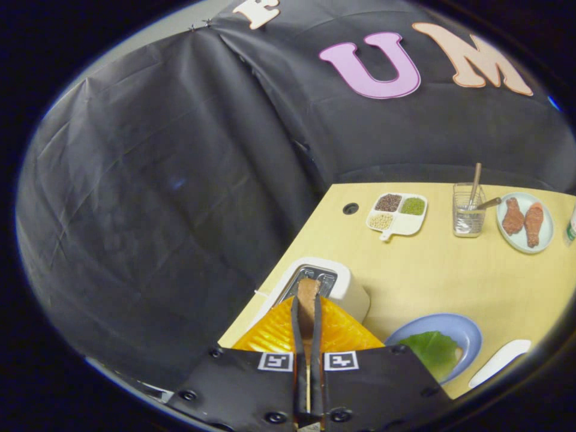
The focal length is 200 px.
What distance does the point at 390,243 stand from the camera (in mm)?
435

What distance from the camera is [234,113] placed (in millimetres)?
667

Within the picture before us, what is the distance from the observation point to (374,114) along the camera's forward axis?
548 millimetres

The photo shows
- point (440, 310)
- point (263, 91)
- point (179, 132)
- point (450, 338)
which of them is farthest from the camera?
point (263, 91)

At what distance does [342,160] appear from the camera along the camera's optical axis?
811 mm

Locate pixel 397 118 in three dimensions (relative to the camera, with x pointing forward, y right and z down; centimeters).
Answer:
(50.4, 35.1, -38.1)

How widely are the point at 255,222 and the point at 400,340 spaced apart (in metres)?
0.651

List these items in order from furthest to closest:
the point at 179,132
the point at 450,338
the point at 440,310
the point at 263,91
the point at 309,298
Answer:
1. the point at 263,91
2. the point at 179,132
3. the point at 440,310
4. the point at 450,338
5. the point at 309,298

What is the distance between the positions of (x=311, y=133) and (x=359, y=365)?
842 mm

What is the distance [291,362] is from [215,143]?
750mm

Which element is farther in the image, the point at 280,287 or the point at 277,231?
the point at 277,231

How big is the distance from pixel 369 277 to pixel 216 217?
543 millimetres

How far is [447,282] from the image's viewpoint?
0.276 meters

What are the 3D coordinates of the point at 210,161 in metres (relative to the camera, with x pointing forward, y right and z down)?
(0.650, -0.284, -0.225)

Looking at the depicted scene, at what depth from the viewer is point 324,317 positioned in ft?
0.348

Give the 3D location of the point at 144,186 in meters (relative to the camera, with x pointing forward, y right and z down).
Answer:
(0.517, -0.479, -0.114)

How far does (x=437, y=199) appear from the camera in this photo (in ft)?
1.446

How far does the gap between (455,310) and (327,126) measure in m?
0.801

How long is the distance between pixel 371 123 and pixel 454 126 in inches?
11.80

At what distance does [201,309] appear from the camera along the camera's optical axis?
62.7cm

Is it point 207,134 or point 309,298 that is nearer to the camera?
point 309,298

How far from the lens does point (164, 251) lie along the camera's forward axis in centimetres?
56.1

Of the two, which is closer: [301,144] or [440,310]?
[440,310]
